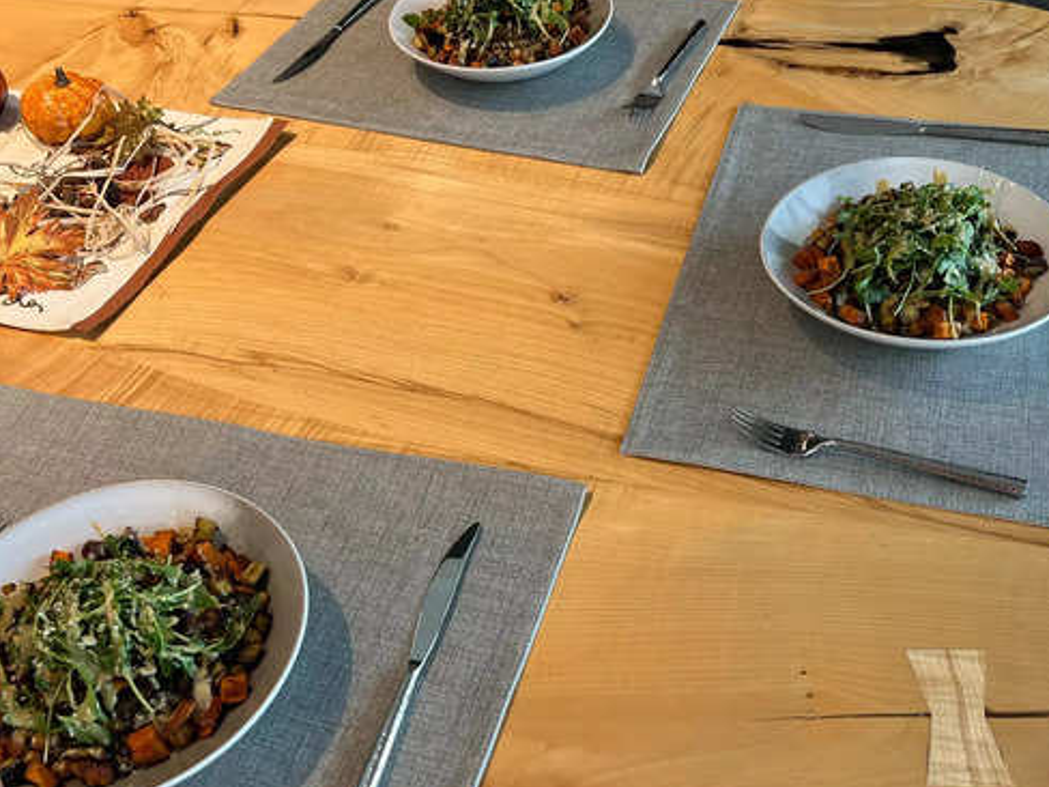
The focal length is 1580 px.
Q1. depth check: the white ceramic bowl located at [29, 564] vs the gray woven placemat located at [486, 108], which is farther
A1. The gray woven placemat

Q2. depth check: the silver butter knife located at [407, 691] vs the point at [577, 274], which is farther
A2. The point at [577, 274]

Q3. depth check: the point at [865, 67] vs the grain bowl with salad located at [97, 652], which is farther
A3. The point at [865, 67]

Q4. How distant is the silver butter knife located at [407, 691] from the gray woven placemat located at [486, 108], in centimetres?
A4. 57.0 centimetres

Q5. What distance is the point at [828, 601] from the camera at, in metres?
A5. 0.851 metres

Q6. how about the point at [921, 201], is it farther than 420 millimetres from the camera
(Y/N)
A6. Y

